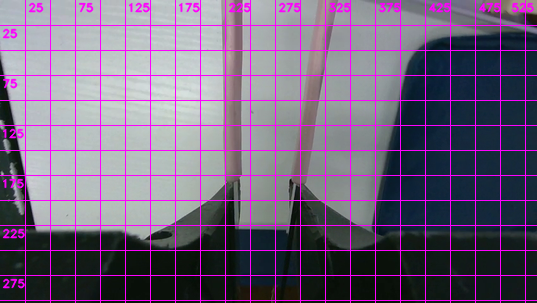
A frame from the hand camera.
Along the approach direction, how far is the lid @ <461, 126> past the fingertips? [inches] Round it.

3in

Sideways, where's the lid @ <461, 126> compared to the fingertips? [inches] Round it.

6in right

